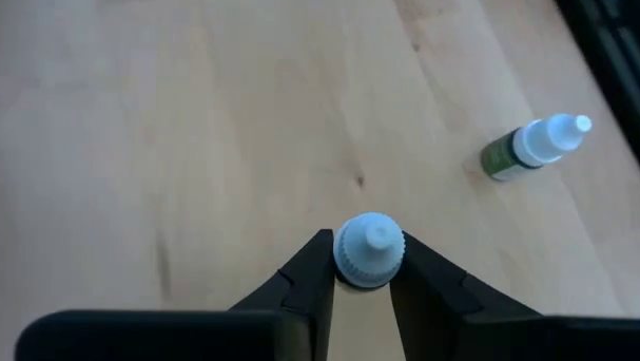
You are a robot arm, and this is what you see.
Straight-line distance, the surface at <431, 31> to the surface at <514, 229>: 0.108 meters.
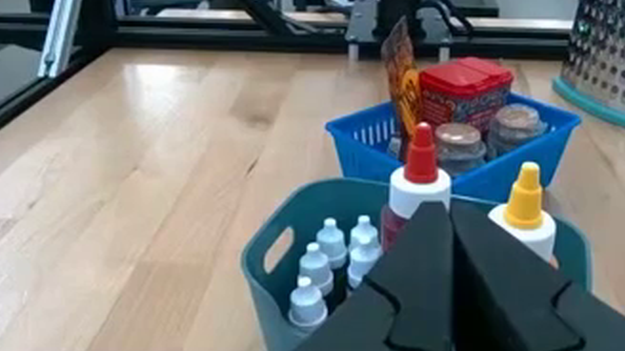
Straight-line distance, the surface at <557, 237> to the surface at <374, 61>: 0.443 meters.
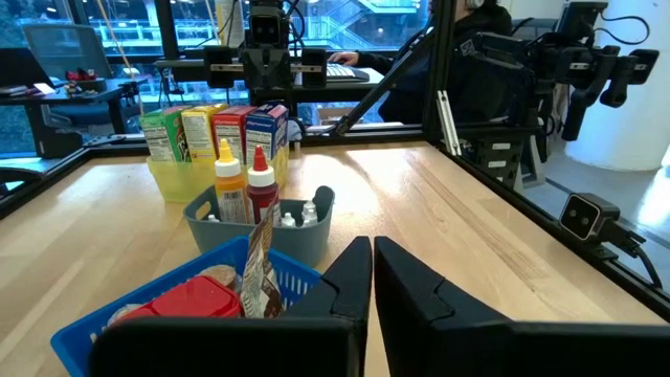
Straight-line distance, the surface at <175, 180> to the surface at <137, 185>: 0.124 meters.
